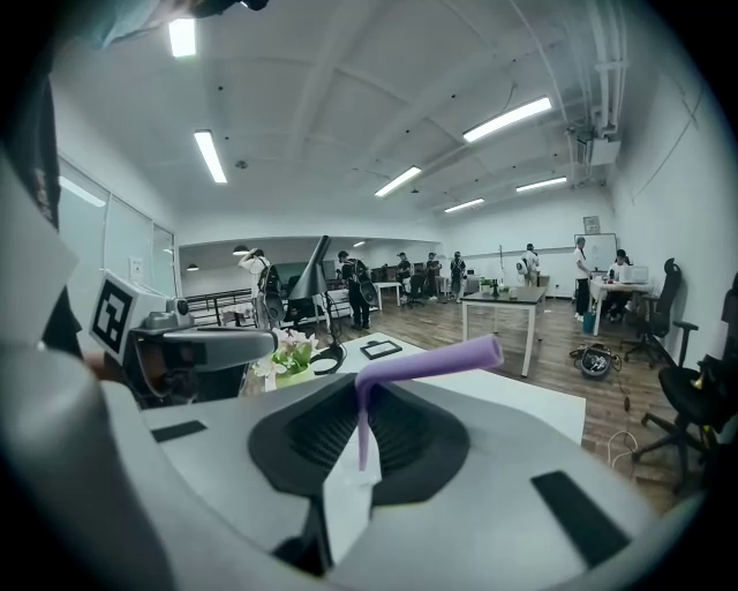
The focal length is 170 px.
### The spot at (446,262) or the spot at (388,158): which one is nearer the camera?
spot at (388,158)

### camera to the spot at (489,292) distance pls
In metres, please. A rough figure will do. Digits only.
1.9

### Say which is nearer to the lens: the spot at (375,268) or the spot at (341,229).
spot at (341,229)

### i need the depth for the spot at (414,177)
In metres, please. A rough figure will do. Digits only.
3.9

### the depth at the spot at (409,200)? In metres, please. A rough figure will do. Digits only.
5.3

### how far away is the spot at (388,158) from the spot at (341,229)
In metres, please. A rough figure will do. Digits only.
2.1

